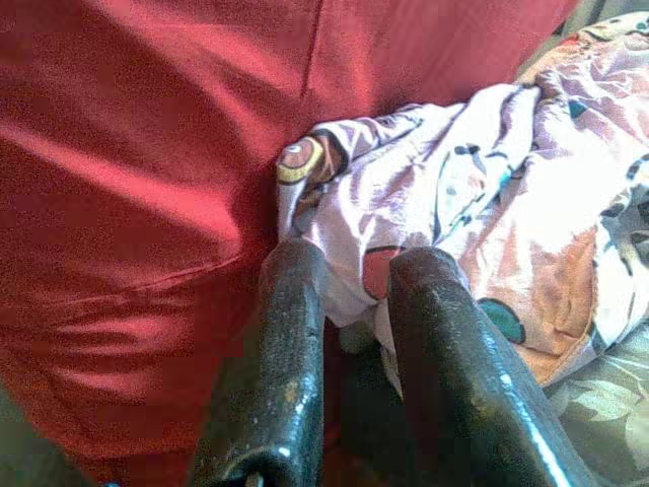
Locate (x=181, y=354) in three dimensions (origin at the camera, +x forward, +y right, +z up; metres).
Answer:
(0.416, -0.147, -0.112)

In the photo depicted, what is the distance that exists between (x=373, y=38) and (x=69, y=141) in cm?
27.5

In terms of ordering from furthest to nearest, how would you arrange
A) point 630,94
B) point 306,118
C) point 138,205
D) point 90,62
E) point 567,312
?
point 630,94 → point 306,118 → point 567,312 → point 138,205 → point 90,62

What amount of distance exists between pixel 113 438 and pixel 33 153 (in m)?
0.333

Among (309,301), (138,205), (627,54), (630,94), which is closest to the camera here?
(309,301)

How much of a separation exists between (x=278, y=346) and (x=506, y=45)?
656 mm

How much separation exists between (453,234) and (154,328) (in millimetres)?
306

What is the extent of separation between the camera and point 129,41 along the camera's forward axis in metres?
0.212

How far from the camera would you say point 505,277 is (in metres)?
0.358

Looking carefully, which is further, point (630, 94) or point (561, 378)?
point (630, 94)

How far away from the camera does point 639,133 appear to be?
1.982ft

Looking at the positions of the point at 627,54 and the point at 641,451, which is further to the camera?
the point at 627,54

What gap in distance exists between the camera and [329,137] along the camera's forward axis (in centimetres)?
41.4

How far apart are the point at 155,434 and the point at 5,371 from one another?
0.561 ft

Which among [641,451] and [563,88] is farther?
[563,88]

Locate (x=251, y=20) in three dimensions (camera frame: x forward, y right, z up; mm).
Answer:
(260, -47, 144)

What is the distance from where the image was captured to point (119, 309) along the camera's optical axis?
13.49 inches

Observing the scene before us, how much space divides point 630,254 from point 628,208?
4.1 centimetres

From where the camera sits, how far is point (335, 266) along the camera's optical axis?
1.261ft

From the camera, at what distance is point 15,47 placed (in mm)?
186

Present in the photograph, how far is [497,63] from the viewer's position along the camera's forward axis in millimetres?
604

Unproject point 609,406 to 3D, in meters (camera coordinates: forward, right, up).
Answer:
(0.328, 0.233, -0.132)

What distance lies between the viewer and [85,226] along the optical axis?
0.892ft
